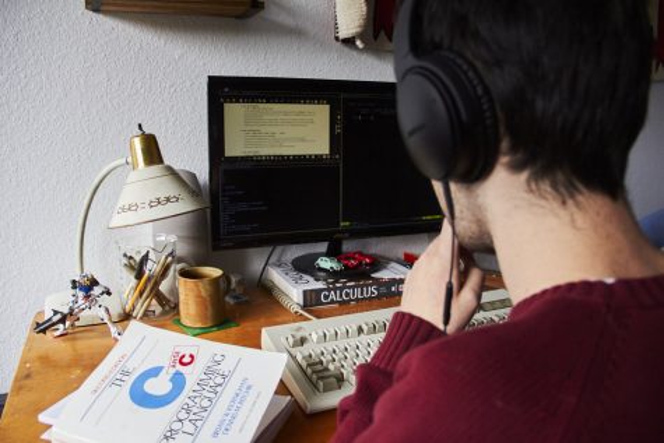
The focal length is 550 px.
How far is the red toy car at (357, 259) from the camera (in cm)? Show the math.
Edges: (339, 261), (376, 257)
Physical size ≈ 8.2 cm
Size in the image = sqrt((376 - 339)^2 + (261 - 257)^2) = 37 px
Depth = focal length * physical size / size in the image = 550 * 8.2 / 37 = 121.9 cm
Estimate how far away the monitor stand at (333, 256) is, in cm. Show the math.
Edges: (291, 261), (381, 261)
Physical size ≈ 20.0 cm
Size in the image = 381 - 291 = 90 px
Depth = focal length * physical size / size in the image = 550 * 20.0 / 90 = 122.2 cm
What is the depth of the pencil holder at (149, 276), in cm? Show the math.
Edges: (162, 234), (162, 311)
Physical size ≈ 14.7 cm
Size in the image = 311 - 234 = 77 px
Depth = focal length * physical size / size in the image = 550 * 14.7 / 77 = 105.0 cm
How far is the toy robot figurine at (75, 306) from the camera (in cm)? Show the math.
Edges: (33, 330), (120, 330)
Physical size ≈ 15.4 cm
Size in the image = 120 - 33 = 87 px
Depth = focal length * physical size / size in the image = 550 * 15.4 / 87 = 97.4 cm
